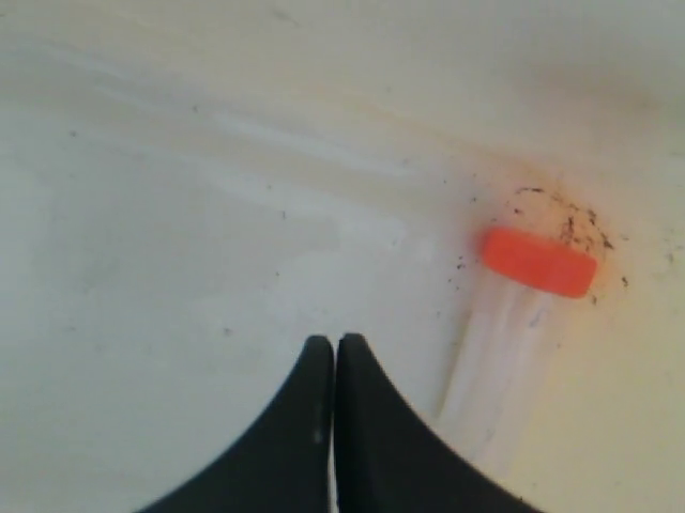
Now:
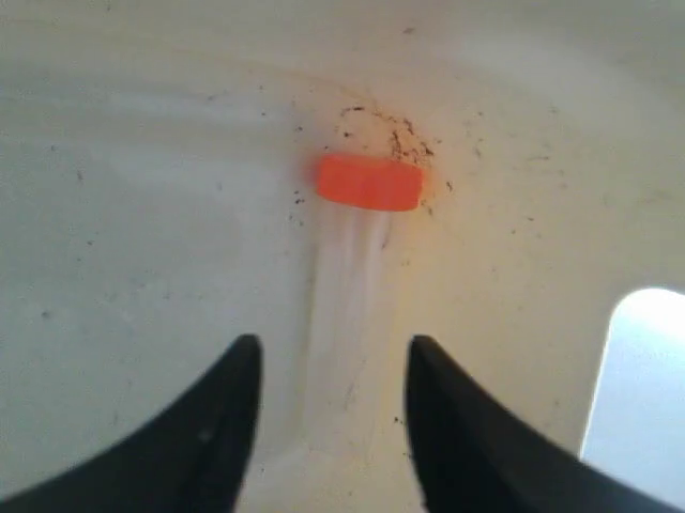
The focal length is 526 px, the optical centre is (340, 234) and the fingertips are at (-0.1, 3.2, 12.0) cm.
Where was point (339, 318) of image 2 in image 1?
[477, 385]
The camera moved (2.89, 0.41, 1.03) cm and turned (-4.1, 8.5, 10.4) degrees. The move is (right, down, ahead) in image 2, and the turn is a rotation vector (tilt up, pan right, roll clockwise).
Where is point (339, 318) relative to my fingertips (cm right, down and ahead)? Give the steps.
Same point in image 1: (477, 385)
Lens distortion: small
With the camera's turn undone = (477, 385) rotated by (4.1, -8.5, -10.4) degrees = (415, 322)
Parallax in x = 415 - 339 = 76 px
Pixels from centre = 415 - 340 = 75 px
Depth = (focal length * move right - pixels from centre * move ahead) / parallax = (526 * 2.89 - 75 * 1.03) / 76 = (1520.14 - 77.25) / 76 = 1442.89 / 76 = 19.0 cm
Right of the camera = (x - centre x) * depth / focal length = (339 - 340) * 19.0 / 526 = 0.0 cm
Down from the camera = (y - centre y) * depth / focal length = (318 - 234) * 19.0 / 526 = 3.0 cm
From the fingertips = (right, down, depth) - fingertips = (0.0, 3.0, 19.0) - (-0.1, 3.2, 12.0) = (0.1, -0.2, 7.0) cm
Between the fingers? no
